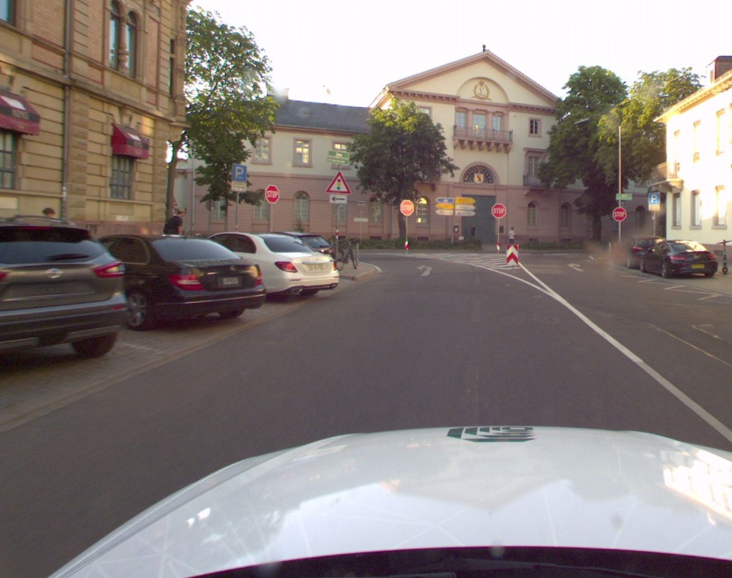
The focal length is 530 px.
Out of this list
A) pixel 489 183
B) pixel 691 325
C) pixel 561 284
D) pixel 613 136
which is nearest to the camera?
pixel 691 325

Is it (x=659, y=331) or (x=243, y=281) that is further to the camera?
(x=243, y=281)

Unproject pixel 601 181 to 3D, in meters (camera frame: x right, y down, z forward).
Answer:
(19.75, -8.80, 40.40)

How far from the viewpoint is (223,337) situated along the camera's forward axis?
8564 mm

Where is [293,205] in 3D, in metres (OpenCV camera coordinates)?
(-5.45, -6.82, 44.68)

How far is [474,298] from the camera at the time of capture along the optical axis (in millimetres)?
11898

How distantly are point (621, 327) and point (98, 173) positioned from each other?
1610 centimetres

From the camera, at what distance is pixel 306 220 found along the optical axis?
148 ft

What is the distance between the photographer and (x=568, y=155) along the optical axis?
44231 mm

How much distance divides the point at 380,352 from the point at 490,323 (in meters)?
2.55

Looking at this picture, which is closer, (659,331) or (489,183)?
(659,331)

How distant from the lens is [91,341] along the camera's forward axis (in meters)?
7.00

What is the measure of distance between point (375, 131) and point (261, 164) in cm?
1001

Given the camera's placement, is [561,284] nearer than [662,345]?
No

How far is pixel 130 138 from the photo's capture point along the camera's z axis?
18.5 m

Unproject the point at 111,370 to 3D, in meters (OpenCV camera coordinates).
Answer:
(-2.59, 0.81, 6.51)

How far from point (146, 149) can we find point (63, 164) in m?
2.99

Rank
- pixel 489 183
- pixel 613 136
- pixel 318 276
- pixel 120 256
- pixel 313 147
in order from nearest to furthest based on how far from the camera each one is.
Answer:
1. pixel 120 256
2. pixel 318 276
3. pixel 613 136
4. pixel 313 147
5. pixel 489 183

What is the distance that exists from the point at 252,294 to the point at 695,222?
24.9 m

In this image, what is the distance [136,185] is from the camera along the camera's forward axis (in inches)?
775

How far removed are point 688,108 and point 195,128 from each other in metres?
25.2

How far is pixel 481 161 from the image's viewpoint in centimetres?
4655

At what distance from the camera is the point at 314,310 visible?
1085cm
